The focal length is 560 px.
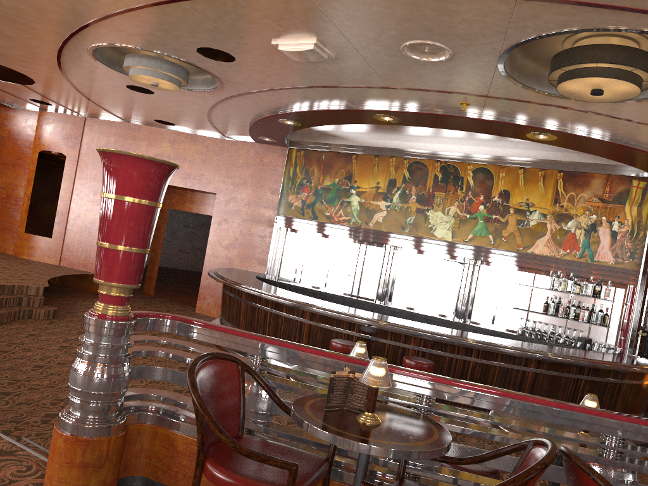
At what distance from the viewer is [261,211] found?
36.0ft

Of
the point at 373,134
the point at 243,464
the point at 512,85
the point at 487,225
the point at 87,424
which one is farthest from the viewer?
the point at 373,134

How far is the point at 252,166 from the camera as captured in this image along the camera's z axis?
11.0 metres

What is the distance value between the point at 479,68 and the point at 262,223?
6.53 metres

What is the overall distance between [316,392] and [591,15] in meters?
3.10

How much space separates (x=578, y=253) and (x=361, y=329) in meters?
3.80

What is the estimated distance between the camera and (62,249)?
38.6ft

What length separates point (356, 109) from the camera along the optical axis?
23.3 feet

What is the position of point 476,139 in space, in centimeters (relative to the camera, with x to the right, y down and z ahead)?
(234, -171, 864)

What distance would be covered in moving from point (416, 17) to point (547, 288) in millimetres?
5453

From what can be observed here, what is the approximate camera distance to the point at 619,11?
365 centimetres

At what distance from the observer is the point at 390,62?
5.36 m

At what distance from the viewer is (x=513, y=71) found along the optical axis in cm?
513

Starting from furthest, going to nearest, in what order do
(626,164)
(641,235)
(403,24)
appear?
(641,235), (626,164), (403,24)

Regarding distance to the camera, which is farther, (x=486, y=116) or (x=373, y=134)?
(x=373, y=134)

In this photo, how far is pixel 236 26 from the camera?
5129 millimetres

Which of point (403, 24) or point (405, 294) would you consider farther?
point (405, 294)

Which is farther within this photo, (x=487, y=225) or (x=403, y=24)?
(x=487, y=225)

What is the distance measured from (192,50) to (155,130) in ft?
18.8

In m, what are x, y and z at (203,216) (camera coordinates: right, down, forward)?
(-4.71, -1.35, 21.91)

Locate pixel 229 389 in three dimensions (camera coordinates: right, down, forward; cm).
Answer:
(-42, 62, 251)

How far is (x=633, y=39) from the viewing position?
4.41m

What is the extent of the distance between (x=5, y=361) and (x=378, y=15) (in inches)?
197
